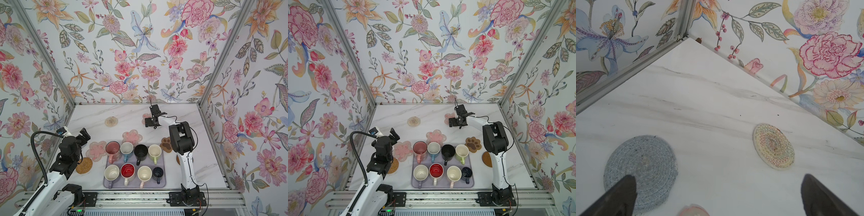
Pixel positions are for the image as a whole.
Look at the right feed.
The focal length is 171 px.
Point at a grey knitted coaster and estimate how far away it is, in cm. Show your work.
Location: (641, 166)
Edges: (615, 149), (669, 194)
Size in pixels = sqrt((669 - 615)^2 + (194 - 149)^2) = 70 px
True size ≈ 10.8 cm
Distance = focal length * true size / size in pixels = 171 * 10.8 / 70 = 26.4 cm
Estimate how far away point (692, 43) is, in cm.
55.5
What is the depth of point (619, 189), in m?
0.080
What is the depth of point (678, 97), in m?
0.391
